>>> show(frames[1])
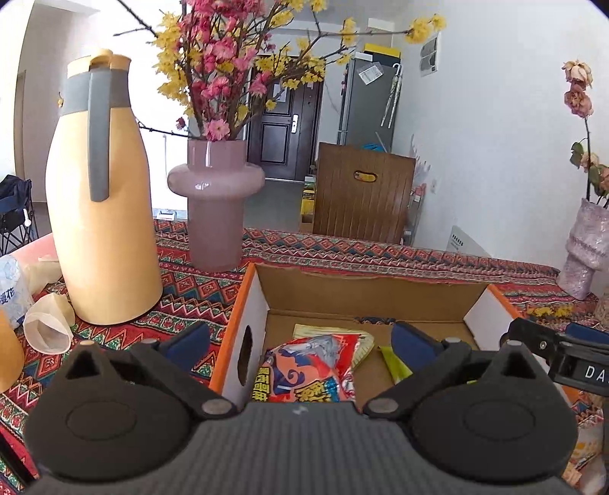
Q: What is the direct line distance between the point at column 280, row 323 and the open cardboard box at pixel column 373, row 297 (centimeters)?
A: Straight line: 12.0 centimeters.
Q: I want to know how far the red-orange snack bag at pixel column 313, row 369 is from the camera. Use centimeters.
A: Somewhere near 21.3 centimeters.
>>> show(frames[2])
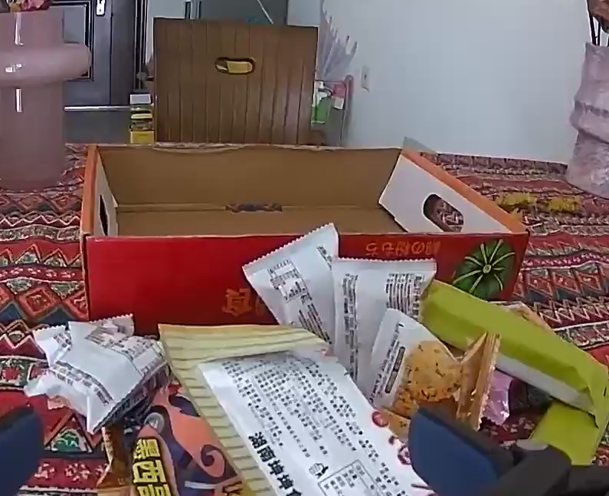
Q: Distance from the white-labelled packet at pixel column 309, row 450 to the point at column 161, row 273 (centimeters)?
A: The distance is about 17.2 centimeters.
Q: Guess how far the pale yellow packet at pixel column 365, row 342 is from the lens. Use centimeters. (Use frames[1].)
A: Approximately 29.4 centimeters.
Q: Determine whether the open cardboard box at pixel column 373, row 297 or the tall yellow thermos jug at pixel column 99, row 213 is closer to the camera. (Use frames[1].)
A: The tall yellow thermos jug, by the look of it.
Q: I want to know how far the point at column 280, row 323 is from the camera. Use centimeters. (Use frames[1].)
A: The depth is 33.6 centimeters.
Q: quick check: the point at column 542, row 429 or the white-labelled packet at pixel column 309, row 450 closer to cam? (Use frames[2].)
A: The white-labelled packet at pixel column 309, row 450 sits closer.
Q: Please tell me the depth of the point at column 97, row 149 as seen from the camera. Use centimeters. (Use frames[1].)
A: Looks like 18.5 centimeters.
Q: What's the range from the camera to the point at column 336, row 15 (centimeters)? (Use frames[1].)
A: 287.6 centimeters.
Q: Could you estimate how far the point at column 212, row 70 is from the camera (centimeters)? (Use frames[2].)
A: The depth is 131.2 centimeters.
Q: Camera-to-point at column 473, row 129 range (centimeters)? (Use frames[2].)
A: Close to 147.4 centimeters.
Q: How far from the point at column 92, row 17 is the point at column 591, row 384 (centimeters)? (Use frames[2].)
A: That's roughly 495.3 centimeters.
